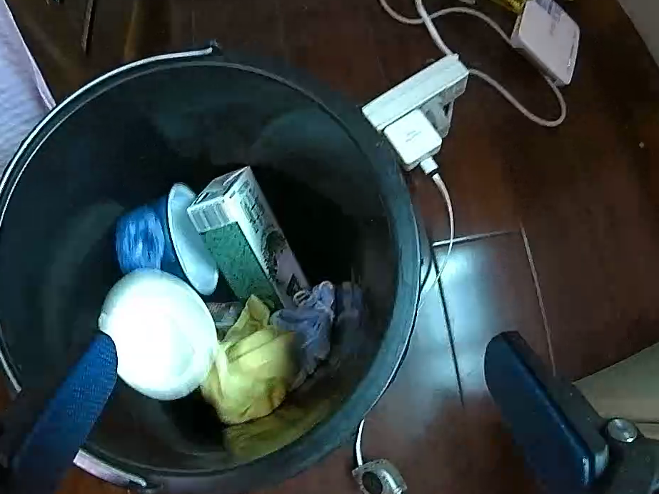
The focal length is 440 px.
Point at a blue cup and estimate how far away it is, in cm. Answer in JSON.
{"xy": [158, 237], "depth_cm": 30.3}
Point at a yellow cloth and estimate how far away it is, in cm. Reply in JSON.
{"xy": [253, 369], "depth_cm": 27.7}
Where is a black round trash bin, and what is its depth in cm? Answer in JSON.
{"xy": [190, 118], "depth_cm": 29.7}
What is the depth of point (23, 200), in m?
0.228
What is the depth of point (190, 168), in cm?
34.8
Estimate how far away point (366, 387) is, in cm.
19.0
